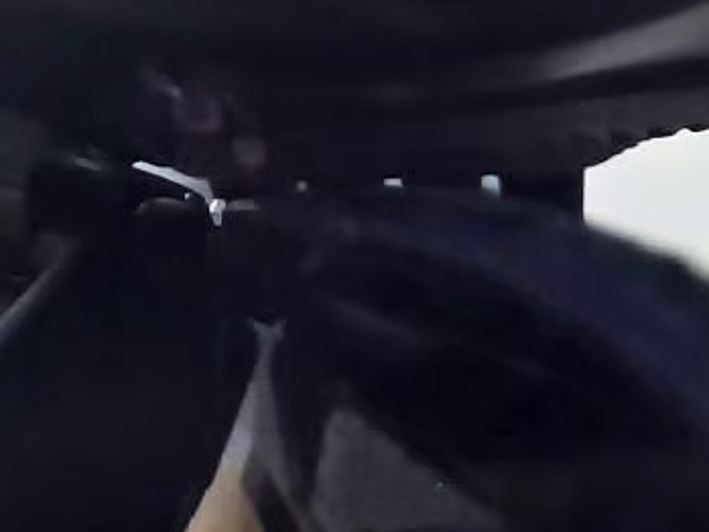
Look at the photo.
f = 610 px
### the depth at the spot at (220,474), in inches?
3.0 in

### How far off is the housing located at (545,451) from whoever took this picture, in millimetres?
85 mm

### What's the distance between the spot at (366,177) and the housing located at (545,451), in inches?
1.8 in

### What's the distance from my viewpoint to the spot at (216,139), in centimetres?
6.4 cm

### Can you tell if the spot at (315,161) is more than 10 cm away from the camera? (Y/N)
N

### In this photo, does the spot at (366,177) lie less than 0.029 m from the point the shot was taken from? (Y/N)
N

